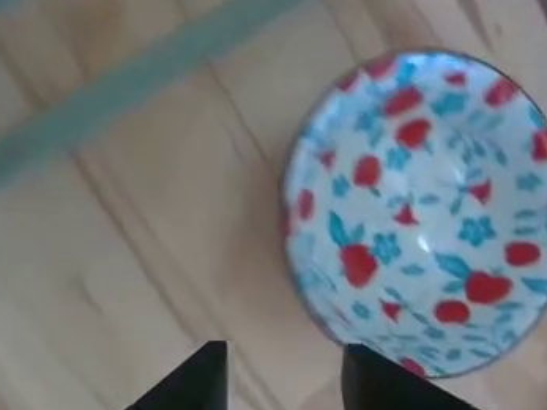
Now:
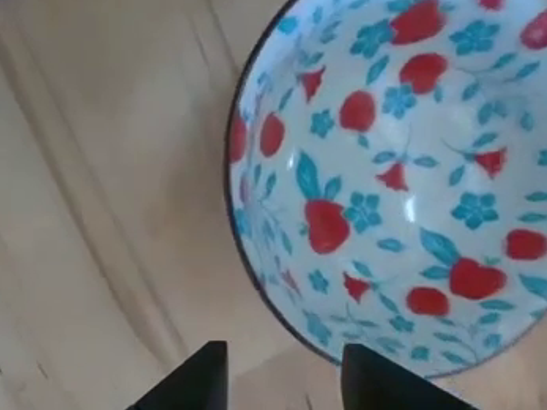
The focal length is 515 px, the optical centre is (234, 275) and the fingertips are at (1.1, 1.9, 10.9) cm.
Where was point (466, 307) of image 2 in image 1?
[483, 311]
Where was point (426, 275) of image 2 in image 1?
[446, 289]
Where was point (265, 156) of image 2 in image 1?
[303, 222]
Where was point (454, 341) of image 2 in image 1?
[479, 340]
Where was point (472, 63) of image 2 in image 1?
[450, 122]
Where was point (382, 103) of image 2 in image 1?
[385, 161]
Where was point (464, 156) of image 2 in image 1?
[458, 190]
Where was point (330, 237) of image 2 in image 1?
[363, 272]
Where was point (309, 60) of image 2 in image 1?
[325, 143]
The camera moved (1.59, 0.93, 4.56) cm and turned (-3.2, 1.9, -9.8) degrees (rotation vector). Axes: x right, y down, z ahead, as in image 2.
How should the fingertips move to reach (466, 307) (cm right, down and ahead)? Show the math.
Match in image 1: (483, 311)
Lens distortion: small
Corrected for the turn = (483, 311) rotated by (3.2, -1.9, 9.8) degrees = (454, 322)
Parallax in y = 322 - 307 = 15 px
Pixels from centre = 322 - 275 = 47 px
Depth = (focal length · move down - pixels from centre · move ahead) / parallax = (515 · 0.93 - 47 · 4.56) / 15 = (478.95 - 214.32) / 15 = 264.63 / 15 = 17.6 cm
Right of the camera = (x - centre x) · depth / focal length = (466 - 234) · 17.6 / 515 = 7.9 cm
Down from the camera = (y - centre y) · depth / focal length = (307 - 275) · 17.6 / 515 = 1.1 cm
Offset = (right, down, depth) - fingertips = (7.9, 1.1, 17.6) - (1.1, 1.9, 10.9) = (6.8, -0.8, 6.7) cm
Between the fingers? no
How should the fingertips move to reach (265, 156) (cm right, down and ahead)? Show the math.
Match in image 1: (303, 222)
Lens distortion: small
Corrected for the turn = (303, 222) rotated by (3.2, -1.9, 9.8) degrees = (297, 204)
Parallax in y = 204 - 156 = 48 px
Pixels from centre = 204 - 275 = -71 px
Depth = (focal length · move down - pixels from centre · move ahead) / parallax = (515 · 0.93 - (-71) · 4.56) / 48 = (478.95 - (-323.76)) / 48 = 802.71 / 48 = 16.7 cm
Right of the camera = (x - centre x) · depth / focal length = (265 - 234) · 16.7 / 515 = 1.0 cm
Down from the camera = (y - centre y) · depth / focal length = (156 - 275) · 16.7 / 515 = -3.9 cm
Offset = (right, down, depth) - fingertips = (1.0, -3.9, 16.7) - (1.1, 1.9, 10.9) = (-0.1, -5.8, 5.8) cm
Between the fingers? no
